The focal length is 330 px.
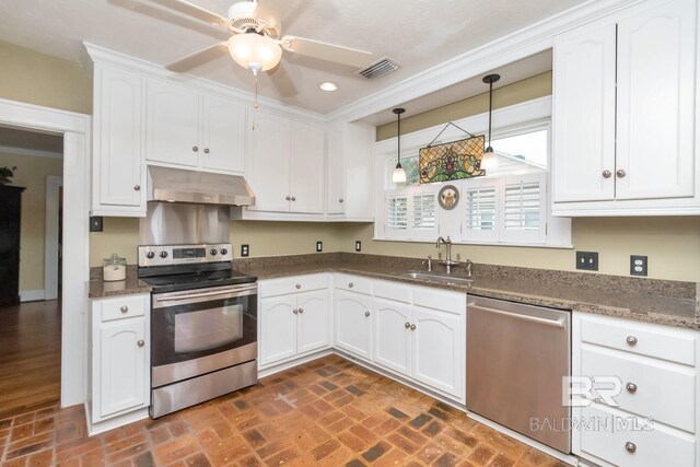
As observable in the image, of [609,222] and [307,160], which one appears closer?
[609,222]

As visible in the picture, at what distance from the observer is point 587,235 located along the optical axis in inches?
85.8

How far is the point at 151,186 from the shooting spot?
2430 mm

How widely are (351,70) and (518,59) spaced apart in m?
1.15

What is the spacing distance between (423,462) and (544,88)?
2.57m

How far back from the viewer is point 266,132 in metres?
3.13

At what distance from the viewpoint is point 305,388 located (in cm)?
262

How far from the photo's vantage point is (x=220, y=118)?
283cm

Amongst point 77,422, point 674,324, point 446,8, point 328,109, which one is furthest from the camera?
point 328,109

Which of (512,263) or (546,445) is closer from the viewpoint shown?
(546,445)

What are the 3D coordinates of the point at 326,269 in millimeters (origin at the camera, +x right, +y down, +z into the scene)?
(-229, 352, 3189)

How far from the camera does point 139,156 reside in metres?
2.43

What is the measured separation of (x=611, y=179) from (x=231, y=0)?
2.27m

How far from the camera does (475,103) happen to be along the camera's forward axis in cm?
277

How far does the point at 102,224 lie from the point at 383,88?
2.53 m

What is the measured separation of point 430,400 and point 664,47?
2.50 metres

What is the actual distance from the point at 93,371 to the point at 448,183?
118 inches

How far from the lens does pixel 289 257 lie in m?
3.60

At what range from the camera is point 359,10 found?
1841mm

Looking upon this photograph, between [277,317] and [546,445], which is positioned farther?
[277,317]

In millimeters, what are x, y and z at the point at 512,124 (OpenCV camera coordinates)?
(1259, -848, 2535)

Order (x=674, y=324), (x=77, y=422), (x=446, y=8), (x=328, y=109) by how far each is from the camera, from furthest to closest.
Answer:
(x=328, y=109)
(x=77, y=422)
(x=446, y=8)
(x=674, y=324)

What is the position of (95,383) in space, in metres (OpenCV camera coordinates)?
(-1.59, 0.94, 2.05)
